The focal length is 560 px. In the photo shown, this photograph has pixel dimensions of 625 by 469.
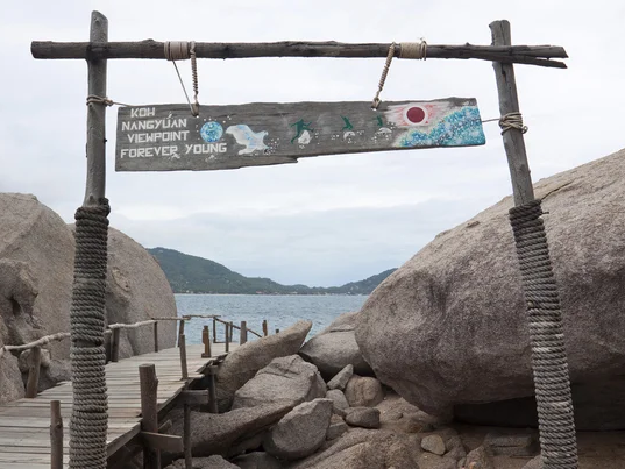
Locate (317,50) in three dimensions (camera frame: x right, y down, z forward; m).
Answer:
(0.04, -1.59, 4.85)

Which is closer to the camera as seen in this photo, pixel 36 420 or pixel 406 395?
pixel 36 420

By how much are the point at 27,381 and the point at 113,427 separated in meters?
3.55

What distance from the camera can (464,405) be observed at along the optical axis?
10382 mm

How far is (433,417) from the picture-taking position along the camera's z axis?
1107 centimetres

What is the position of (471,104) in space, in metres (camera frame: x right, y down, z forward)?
(1.41, -1.15, 4.98)

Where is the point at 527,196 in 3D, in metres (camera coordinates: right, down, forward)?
(1.94, -0.35, 5.10)

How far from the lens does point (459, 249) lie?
351 inches

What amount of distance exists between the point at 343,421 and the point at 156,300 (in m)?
8.77

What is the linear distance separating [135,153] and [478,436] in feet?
26.3

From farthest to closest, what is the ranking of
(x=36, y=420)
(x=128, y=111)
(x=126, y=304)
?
(x=126, y=304) → (x=36, y=420) → (x=128, y=111)

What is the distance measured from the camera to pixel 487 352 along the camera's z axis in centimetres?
815

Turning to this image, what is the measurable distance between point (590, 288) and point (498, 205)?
3.67 metres

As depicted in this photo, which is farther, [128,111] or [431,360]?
[431,360]

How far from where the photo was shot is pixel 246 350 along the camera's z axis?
14.0 meters

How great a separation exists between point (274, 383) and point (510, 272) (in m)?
6.47

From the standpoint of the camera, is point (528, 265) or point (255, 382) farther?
point (255, 382)

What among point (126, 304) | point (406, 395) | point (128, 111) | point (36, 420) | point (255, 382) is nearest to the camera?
point (128, 111)

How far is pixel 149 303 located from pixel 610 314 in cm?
1377

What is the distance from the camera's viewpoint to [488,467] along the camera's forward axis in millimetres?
8770

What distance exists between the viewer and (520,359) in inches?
312

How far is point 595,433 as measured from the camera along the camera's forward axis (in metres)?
8.69

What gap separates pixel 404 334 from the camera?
9.22m
